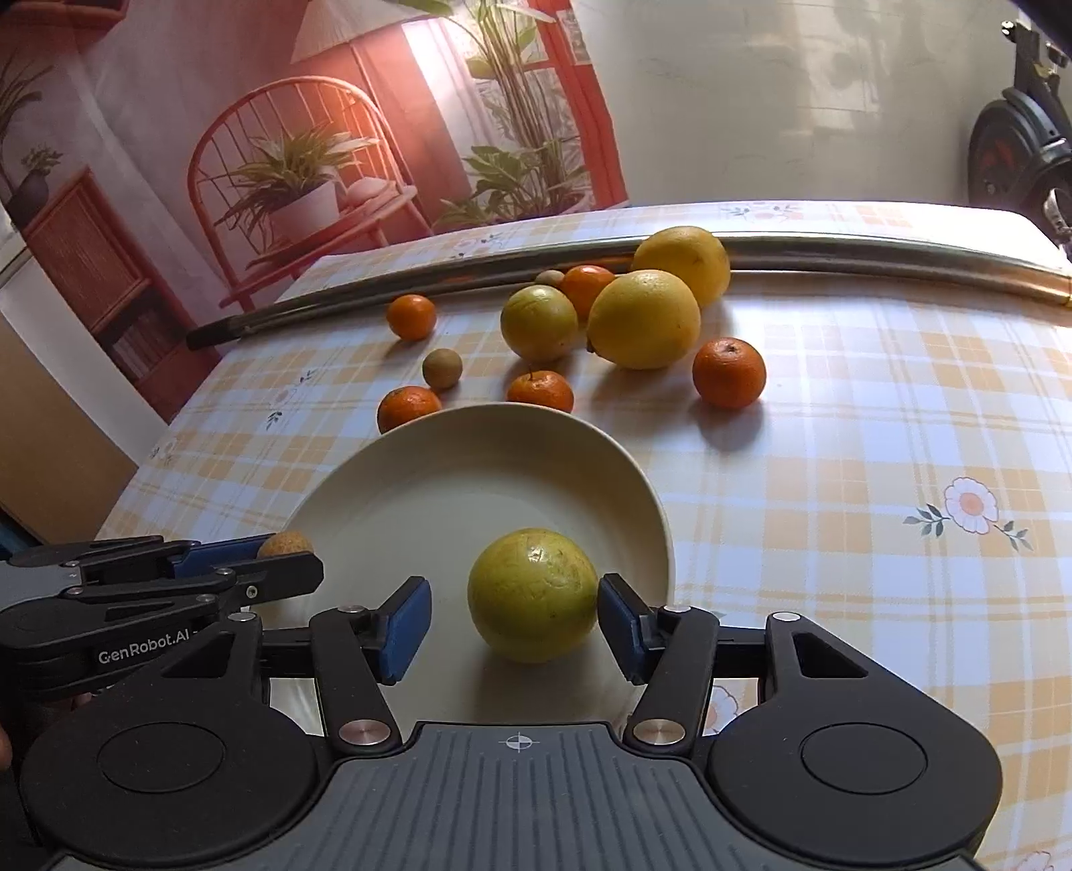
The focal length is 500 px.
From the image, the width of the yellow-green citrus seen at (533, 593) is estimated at 3.8 centimetres.
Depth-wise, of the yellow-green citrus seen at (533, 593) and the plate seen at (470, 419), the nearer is the yellow-green citrus.
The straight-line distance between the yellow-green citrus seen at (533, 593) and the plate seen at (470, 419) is 14.2 centimetres.
